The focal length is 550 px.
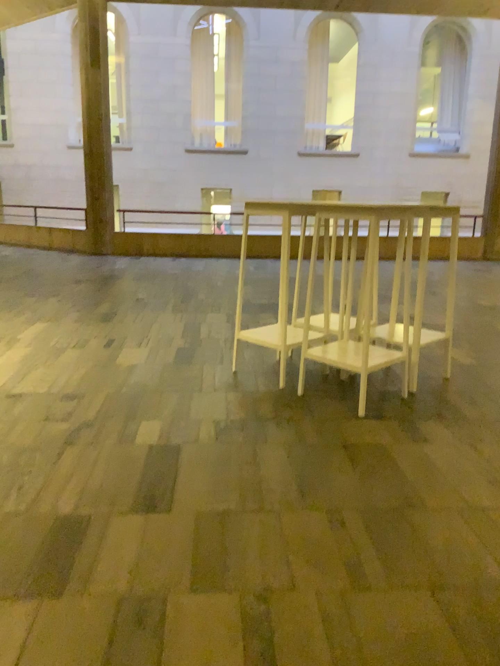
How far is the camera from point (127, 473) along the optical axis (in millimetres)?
2377

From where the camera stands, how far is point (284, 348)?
373 cm

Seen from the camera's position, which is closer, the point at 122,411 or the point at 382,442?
the point at 382,442

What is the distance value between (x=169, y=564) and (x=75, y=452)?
95cm

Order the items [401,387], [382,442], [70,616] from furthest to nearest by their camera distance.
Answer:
[401,387] → [382,442] → [70,616]

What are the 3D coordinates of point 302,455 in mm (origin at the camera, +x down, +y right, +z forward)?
(607, 249, 2582)

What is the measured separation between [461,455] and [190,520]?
1327 millimetres

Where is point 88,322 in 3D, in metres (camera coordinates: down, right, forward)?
(-0.03, -1.44, 4.95)

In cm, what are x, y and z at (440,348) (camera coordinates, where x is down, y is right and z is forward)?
(18, 149, 430)

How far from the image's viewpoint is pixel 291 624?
5.15 feet

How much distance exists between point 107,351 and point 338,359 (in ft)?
5.74

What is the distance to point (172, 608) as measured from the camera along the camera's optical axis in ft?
5.29

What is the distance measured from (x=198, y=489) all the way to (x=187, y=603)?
0.65 m

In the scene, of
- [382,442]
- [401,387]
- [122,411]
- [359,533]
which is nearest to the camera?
[359,533]

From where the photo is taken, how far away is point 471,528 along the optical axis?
202 centimetres

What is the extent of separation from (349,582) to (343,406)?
1.55m

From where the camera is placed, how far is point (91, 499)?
2.17 metres

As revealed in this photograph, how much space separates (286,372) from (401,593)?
2164 mm

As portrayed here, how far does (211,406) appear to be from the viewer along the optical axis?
10.3 ft

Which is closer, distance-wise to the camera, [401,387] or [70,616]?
[70,616]

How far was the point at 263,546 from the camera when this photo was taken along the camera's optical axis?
1903 mm

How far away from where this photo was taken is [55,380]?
139 inches
